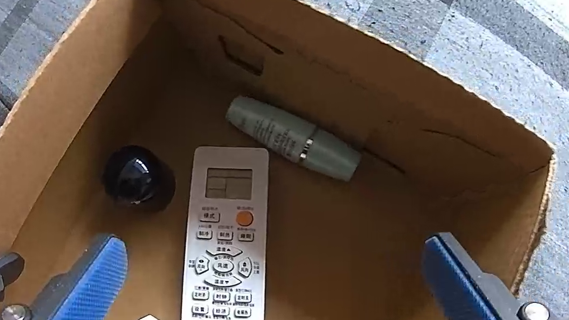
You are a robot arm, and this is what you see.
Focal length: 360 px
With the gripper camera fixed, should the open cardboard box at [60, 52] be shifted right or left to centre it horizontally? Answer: right
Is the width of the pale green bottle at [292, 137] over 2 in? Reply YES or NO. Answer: NO
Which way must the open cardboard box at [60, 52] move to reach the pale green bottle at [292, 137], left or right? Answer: right
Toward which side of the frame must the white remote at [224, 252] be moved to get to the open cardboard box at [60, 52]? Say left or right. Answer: left
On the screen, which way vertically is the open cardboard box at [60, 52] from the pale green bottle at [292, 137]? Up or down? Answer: up
